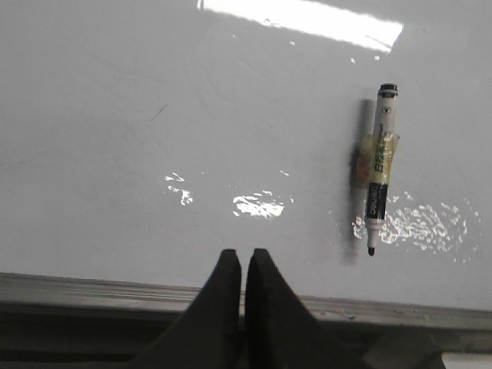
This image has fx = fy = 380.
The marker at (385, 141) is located 0.219 m from the end effector's fingertips.
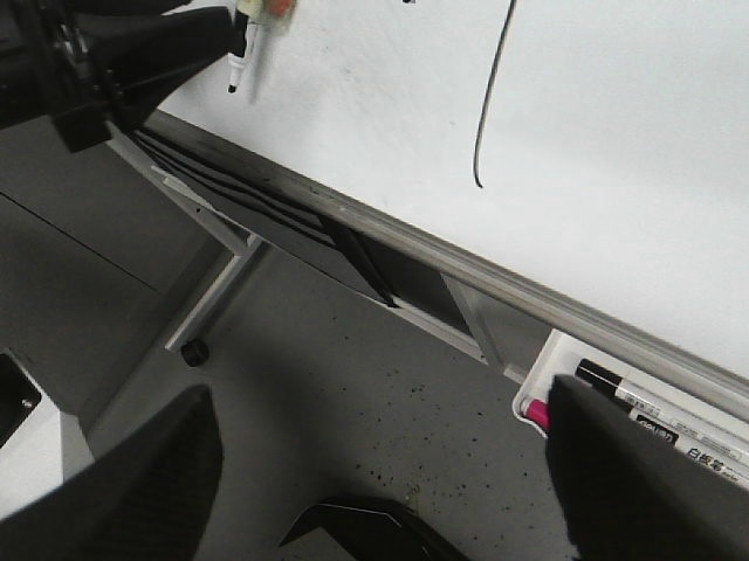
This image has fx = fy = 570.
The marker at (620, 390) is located 0.351 m from the end effector's fingertips.
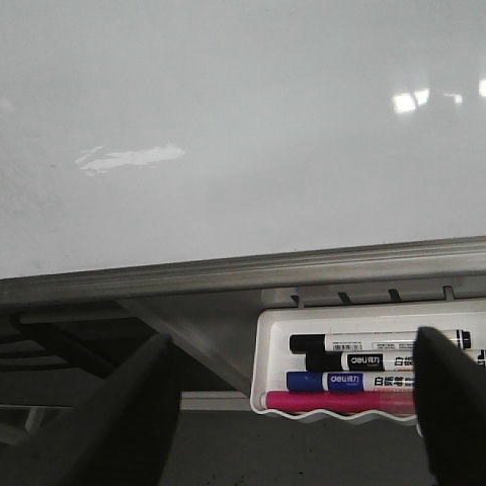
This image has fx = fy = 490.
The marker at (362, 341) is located 0.289 m from the end effector's fingertips.
